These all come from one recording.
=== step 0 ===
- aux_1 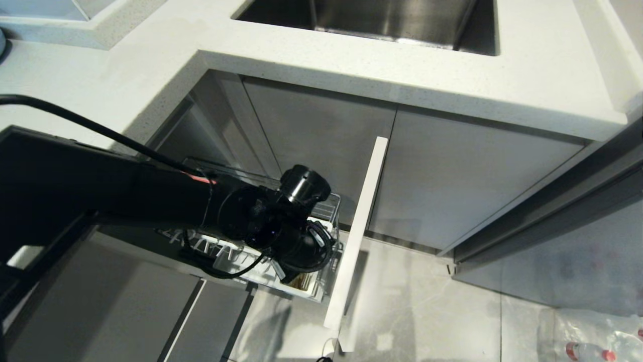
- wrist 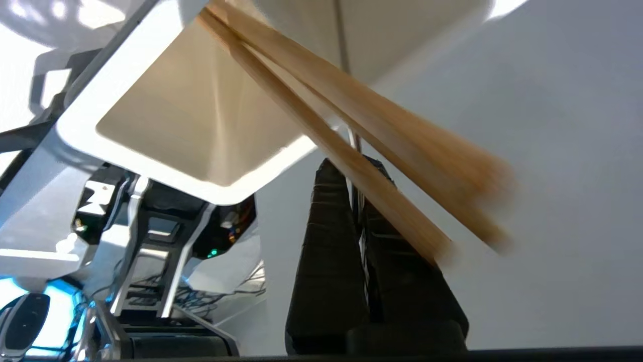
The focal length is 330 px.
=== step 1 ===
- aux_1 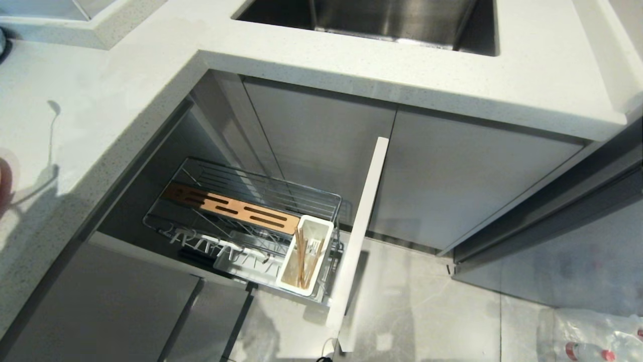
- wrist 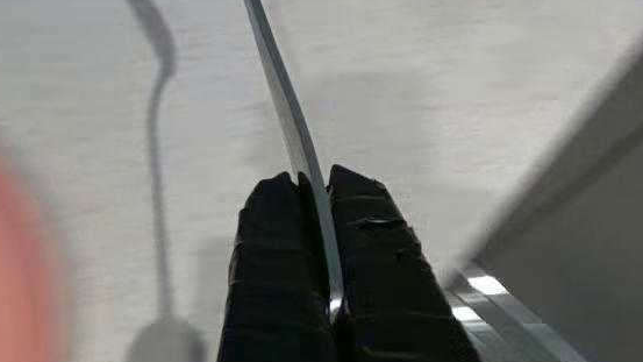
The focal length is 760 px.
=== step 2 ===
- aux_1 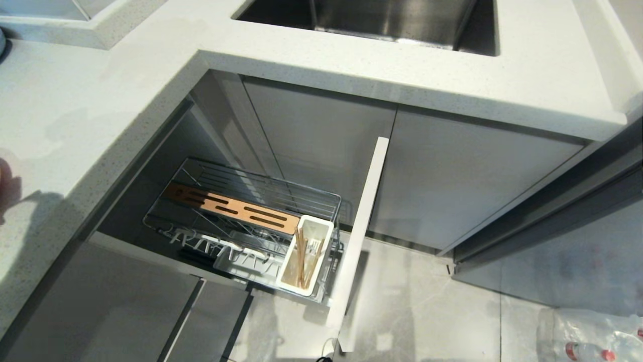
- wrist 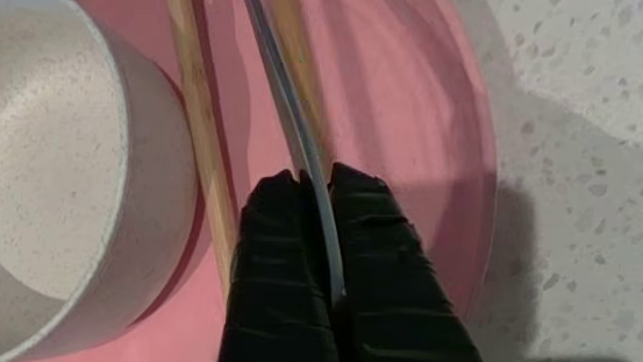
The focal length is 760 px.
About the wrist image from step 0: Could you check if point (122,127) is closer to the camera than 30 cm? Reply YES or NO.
YES

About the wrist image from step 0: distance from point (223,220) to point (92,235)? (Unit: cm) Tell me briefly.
About 27.5 cm, straight-line.

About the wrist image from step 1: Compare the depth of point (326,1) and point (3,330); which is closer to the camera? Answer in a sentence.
Point (3,330) is the nearer one.

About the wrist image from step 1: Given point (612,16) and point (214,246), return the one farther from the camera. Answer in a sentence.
Point (612,16) is further.

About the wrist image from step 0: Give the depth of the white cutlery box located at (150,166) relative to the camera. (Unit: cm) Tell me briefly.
Looks like 13.2 cm.

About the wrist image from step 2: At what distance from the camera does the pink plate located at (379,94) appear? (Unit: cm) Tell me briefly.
Estimated at 22.5 cm.

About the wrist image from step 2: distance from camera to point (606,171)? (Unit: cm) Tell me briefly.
Around 19.9 cm.

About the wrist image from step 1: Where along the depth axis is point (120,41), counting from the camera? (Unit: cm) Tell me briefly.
Maybe 31.3 cm.

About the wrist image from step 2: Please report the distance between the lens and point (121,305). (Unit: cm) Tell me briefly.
21.2 cm or so.

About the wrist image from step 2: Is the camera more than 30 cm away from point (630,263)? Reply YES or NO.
NO

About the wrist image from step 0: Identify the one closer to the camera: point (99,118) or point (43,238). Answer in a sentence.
It's point (99,118).

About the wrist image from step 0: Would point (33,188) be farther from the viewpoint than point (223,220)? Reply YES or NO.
NO

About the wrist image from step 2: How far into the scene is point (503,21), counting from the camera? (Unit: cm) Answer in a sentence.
That's 21.9 cm.

